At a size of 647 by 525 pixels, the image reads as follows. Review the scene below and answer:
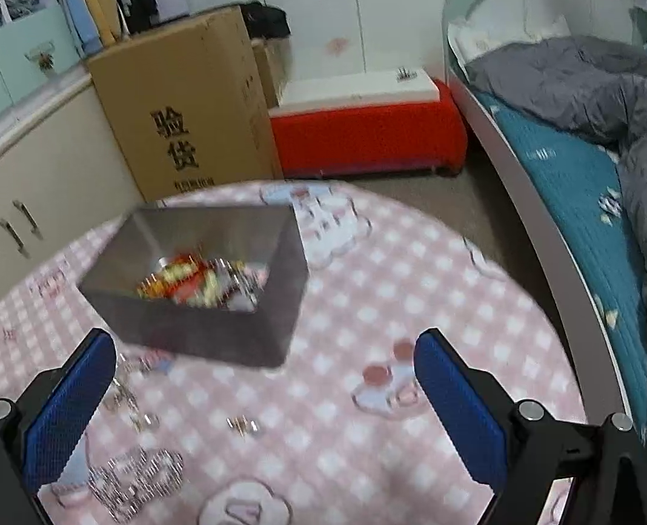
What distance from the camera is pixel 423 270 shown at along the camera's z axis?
284 millimetres

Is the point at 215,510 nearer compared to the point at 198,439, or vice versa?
the point at 215,510

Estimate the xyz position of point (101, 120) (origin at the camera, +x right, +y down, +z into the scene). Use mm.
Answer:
(-696, -447, 977)

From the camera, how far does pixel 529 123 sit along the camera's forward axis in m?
0.967

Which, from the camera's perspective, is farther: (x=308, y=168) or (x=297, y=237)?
(x=308, y=168)

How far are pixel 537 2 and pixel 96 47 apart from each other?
1833 millimetres

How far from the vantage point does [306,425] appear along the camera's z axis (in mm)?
213

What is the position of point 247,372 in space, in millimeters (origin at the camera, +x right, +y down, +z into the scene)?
(-50, 75, 244)

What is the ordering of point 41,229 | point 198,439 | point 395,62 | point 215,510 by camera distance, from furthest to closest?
point 395,62 → point 41,229 → point 198,439 → point 215,510

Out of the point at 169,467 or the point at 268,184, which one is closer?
the point at 169,467

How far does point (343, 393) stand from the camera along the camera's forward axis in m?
0.226

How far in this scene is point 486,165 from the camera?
155.3 centimetres

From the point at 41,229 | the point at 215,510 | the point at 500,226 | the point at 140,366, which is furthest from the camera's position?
the point at 500,226

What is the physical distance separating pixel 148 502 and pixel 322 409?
126mm

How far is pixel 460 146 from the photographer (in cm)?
140.2

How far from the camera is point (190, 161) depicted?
110.6 cm

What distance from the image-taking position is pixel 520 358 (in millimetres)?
222

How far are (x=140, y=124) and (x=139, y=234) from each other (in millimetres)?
911

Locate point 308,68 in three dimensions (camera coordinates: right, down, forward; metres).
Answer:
(-0.044, -0.869, 1.527)

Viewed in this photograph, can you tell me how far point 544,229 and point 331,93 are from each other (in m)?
0.974

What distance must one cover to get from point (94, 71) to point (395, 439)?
1.176m

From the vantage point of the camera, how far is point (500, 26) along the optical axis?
129.8 cm

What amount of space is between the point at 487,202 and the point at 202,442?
142.3cm
